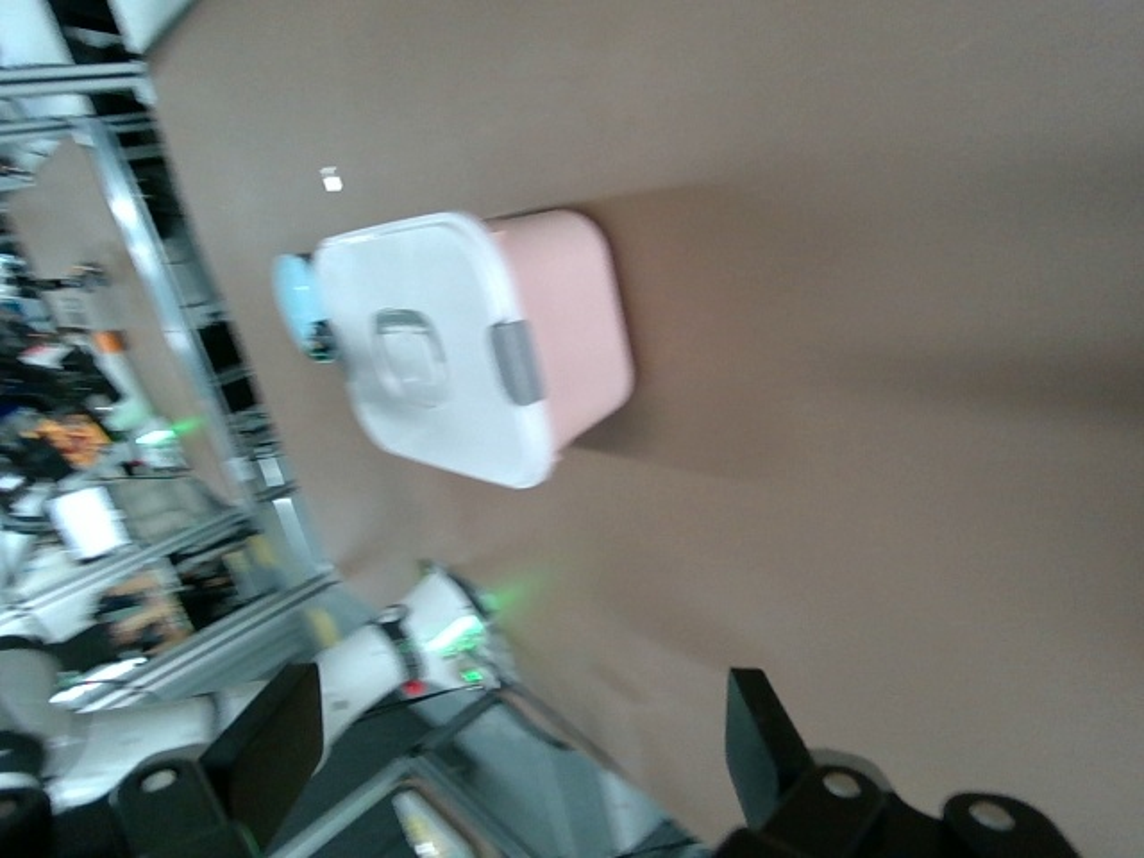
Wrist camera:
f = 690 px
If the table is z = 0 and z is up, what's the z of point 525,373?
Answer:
It's 15.0 centimetres up.
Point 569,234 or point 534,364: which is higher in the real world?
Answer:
It's point 534,364.
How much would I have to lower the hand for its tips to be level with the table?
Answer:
The drop is 38.6 centimetres.
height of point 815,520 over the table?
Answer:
It's 0.0 centimetres up.
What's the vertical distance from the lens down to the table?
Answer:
It's 45.3 centimetres up.
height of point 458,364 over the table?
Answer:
Its height is 15.3 centimetres.
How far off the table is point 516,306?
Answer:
Its height is 14.0 centimetres.
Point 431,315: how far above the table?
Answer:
Its height is 15.4 centimetres.
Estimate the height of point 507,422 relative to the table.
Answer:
Its height is 15.3 centimetres.
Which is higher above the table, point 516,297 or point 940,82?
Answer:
It's point 516,297.
